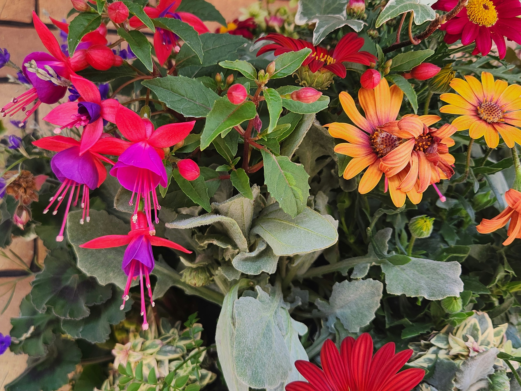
[request] Before the grasp: does the hairy gray-green leaf seen at 295,231 fit within a 4 cm grip aperture?
[reply] yes
[request] What does the daisy flower center disc seen at 384,142 measure across? Reply in plain English.
[reply] I'd say 1.4 cm.
[request] How long is the purple fuchsia flower seen at 145,157 in reality? Reply in plain English.
[reply] Somewhere around 4.5 cm.
[request] What does the orange osteospermum flower seen at 421,153 measure across? Reply in plain English.
[reply] Around 3.4 cm, I'd say.
[request] Give me the longest visible dimension of the red osteospermum flower seen at 321,52. Reply in plain English.
[reply] Best guess, 5.8 cm.
